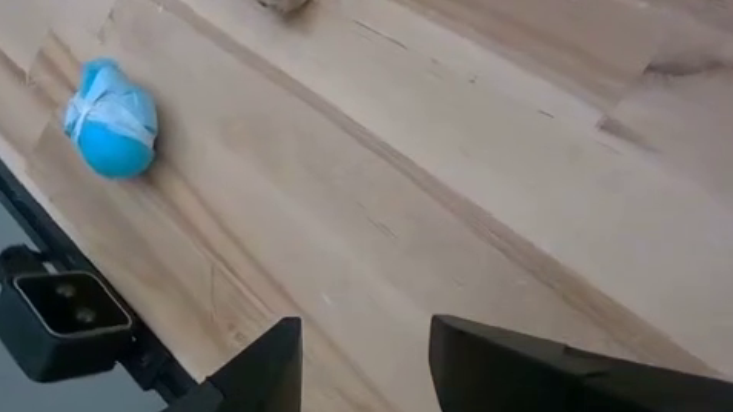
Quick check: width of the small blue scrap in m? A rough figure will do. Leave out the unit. 0.05
